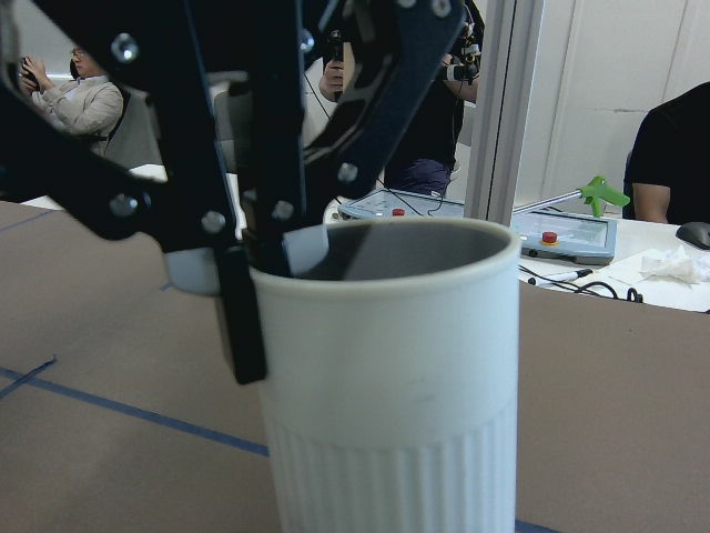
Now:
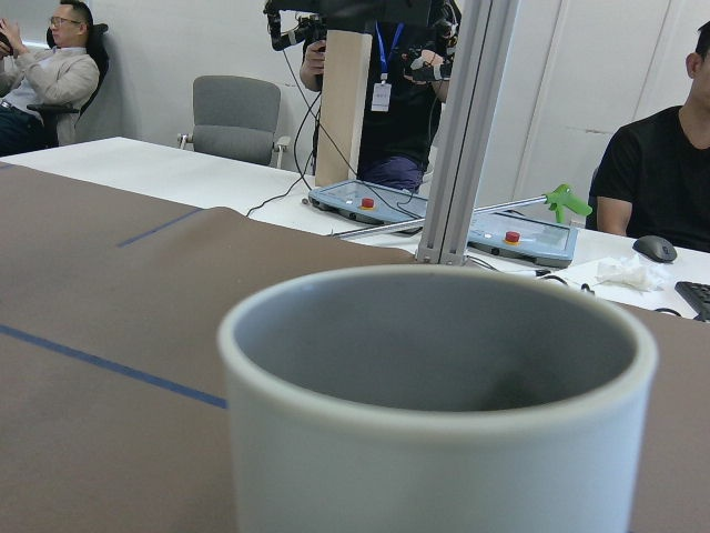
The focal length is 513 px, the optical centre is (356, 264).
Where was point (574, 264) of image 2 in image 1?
[616, 260]
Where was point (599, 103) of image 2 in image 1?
[626, 82]
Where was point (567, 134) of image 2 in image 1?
[595, 117]
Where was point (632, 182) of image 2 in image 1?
[668, 165]
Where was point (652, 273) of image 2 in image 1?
[700, 264]
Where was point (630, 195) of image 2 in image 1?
[667, 179]
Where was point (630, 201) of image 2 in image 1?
[668, 185]
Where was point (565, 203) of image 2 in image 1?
[600, 195]
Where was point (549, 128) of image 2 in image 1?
[576, 111]
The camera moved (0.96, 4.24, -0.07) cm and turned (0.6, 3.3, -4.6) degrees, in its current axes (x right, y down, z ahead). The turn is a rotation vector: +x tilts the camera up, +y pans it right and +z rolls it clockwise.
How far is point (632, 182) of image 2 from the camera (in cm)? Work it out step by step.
Match in image 1: (668, 165)
Lens distortion: small
Corrected for the turn = (668, 165) rotated by (-0.6, -3.3, 4.6) degrees = (635, 197)
Disparity in y = 197 - 182 = 15 px
Pixels from centre = 197 - 264 = -67 px
Depth = (focal length · move down - pixels from centre · move ahead) / disparity = (513 · 4.24 - (-67) · (-0.07)) / 15 = (2175.12 - 4.69) / 15 = 2170.43 / 15 = 144.7 cm
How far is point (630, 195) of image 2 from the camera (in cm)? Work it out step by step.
Match in image 1: (667, 179)
Lens distortion: small
Corrected for the turn = (667, 179) rotated by (-0.6, -3.3, 4.6) degrees = (633, 210)
Disparity in y = 210 - 195 = 15 px
Pixels from centre = 210 - 264 = -54 px
Depth = (focal length · move down - pixels from centre · move ahead) / disparity = (513 · 4.24 - (-54) · (-0.07)) / 15 = (2175.12 - 3.78) / 15 = 2171.34 / 15 = 144.8 cm
